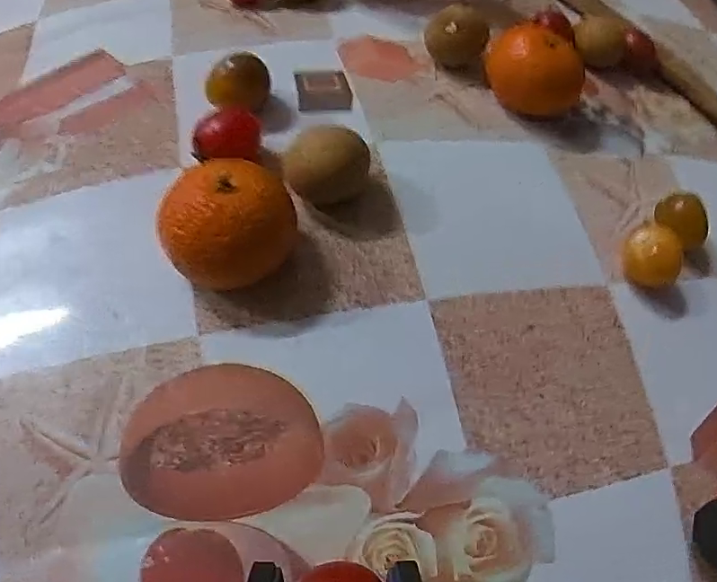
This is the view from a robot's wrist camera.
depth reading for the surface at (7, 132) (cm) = 18.0
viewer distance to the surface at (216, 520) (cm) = 12.4
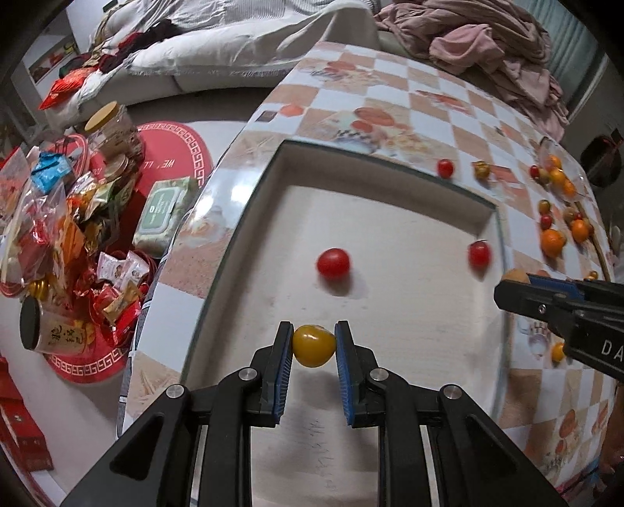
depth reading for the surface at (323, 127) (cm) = 24.3
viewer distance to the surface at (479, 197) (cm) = 17.6
